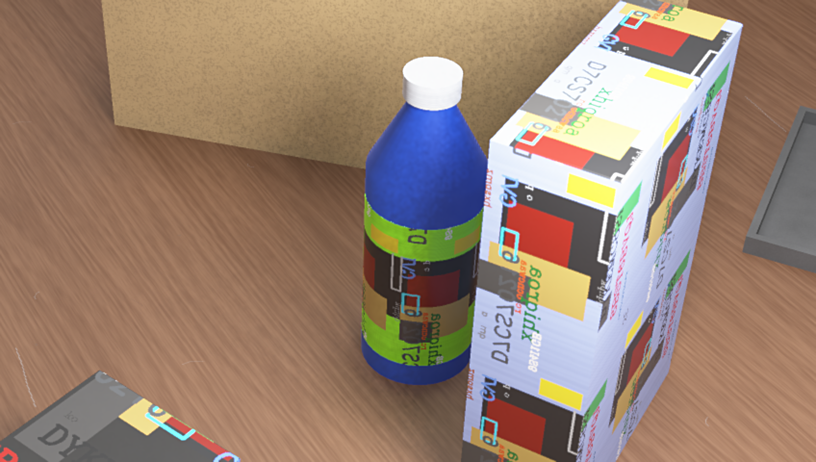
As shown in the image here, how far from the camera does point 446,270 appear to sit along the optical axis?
0.74 meters

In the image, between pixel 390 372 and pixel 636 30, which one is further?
pixel 390 372

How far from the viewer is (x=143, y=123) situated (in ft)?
3.20

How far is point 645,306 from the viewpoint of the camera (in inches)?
26.63

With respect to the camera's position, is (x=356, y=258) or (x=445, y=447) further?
(x=356, y=258)

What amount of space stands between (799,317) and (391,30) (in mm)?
311

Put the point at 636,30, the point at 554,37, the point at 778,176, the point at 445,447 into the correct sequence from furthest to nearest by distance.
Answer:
the point at 778,176 → the point at 554,37 → the point at 445,447 → the point at 636,30

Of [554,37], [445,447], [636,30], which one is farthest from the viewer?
[554,37]

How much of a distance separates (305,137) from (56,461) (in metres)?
0.36

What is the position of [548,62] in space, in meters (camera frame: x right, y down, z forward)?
(0.088, -0.106, 0.867)

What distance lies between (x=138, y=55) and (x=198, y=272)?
6.97 inches

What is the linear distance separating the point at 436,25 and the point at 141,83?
22.0 cm

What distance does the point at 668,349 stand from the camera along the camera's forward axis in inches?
30.54

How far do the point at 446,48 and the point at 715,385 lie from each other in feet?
0.88

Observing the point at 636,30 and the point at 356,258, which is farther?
the point at 356,258

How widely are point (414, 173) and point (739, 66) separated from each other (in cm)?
46.6

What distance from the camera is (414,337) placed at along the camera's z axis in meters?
0.76

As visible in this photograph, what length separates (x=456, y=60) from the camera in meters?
0.88

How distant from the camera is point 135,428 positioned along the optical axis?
0.67m

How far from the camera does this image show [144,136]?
97.3 cm

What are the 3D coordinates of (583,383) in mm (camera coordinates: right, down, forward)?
(79, 69, 623)

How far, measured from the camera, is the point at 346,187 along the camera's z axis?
0.93 m

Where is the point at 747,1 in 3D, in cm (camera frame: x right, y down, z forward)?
(28.7, -19.4, 116.8)
